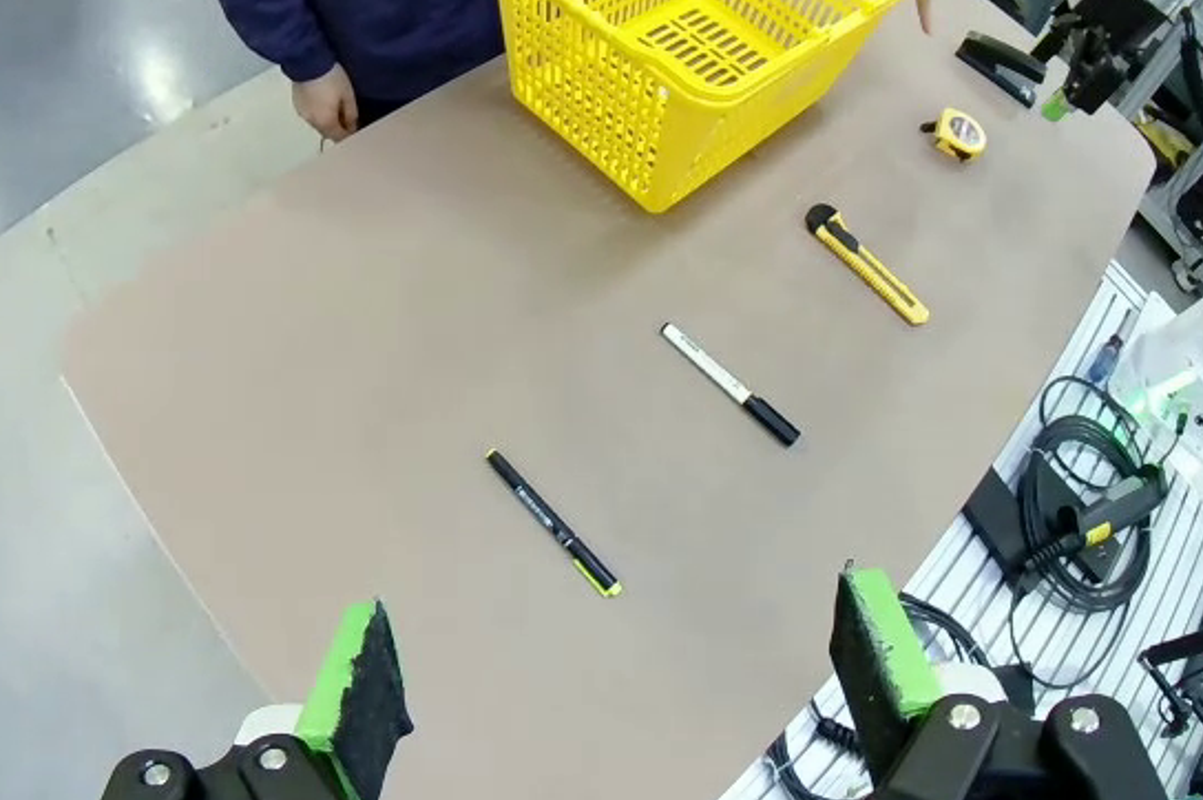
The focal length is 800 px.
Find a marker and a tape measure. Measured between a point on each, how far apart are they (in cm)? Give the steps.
Marker: at (724, 379), depth ≈ 61.4 cm
Tape measure: at (958, 135), depth ≈ 78.3 cm
Offset across the image ≈ 40.6 cm
Depth offset = 78.3 - 61.4 = 16.9 cm
Straight-line distance = √(offset across the image² + depth offset²) = √(40.6² + 16.9²) = 44.0 cm
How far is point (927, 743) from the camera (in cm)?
8.3
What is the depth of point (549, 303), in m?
0.63
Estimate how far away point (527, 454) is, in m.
0.57
